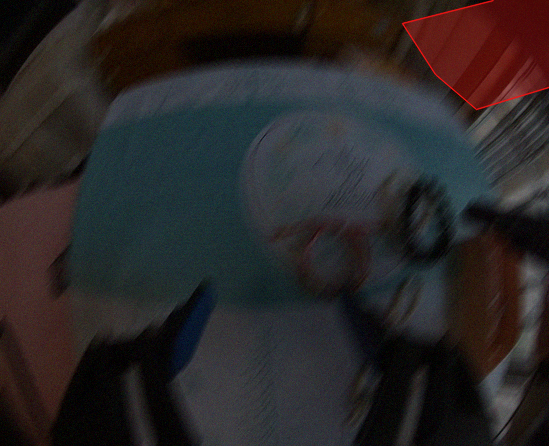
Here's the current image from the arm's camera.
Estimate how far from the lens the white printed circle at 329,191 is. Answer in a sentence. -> Measured from the camera, the white printed circle at 329,191 is 19.3 centimeters away.
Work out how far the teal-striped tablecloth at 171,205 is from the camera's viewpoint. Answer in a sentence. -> From the viewpoint of this photo, the teal-striped tablecloth at 171,205 is 18.4 centimeters away.
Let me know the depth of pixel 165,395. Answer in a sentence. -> From the viewpoint of this photo, pixel 165,395 is 4.3 centimeters away.
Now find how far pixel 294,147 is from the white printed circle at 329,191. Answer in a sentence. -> Measured in 3D, the distance from the white printed circle at 329,191 to pixel 294,147 is 5.9 centimeters.
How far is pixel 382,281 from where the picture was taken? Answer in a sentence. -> Looking through the camera, pixel 382,281 is about 17.3 centimeters away.
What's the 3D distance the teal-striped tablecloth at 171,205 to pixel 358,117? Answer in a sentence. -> Between the teal-striped tablecloth at 171,205 and pixel 358,117, the distance is 24.0 centimeters.
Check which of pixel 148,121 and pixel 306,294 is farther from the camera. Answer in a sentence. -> Of pixel 148,121 and pixel 306,294, the more remote from the camera is pixel 148,121.
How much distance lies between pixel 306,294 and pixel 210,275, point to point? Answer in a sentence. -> The Euclidean distance from pixel 306,294 to pixel 210,275 measures 8.1 centimeters.
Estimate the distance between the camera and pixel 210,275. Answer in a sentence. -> The distance between the camera and pixel 210,275 comes out to 17.0 centimeters.
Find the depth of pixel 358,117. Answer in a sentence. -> The photo places pixel 358,117 at a depth of 22.2 centimeters.
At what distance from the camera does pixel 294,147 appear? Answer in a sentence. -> Along the camera's viewing axis, pixel 294,147 is 20.4 centimeters out.
